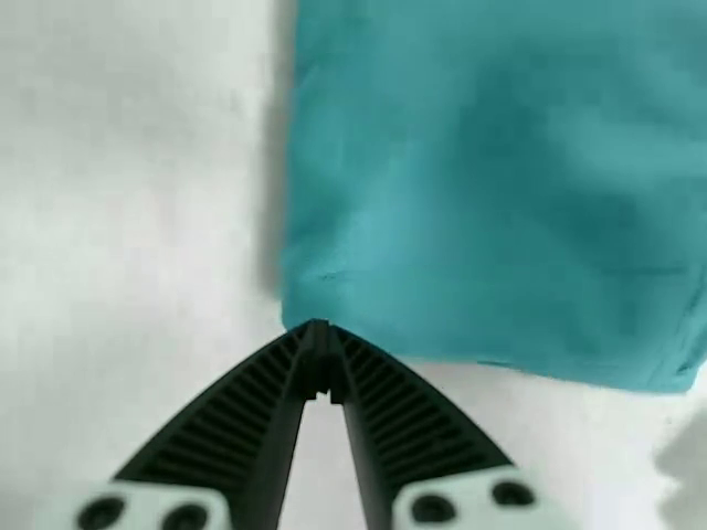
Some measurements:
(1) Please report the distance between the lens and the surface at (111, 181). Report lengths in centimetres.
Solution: 18
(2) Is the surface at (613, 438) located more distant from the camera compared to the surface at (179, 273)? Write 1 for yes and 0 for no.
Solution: 1
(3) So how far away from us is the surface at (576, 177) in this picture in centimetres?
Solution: 19
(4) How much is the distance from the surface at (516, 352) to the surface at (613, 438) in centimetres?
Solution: 6
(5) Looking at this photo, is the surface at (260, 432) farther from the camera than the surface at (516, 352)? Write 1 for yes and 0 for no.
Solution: 0
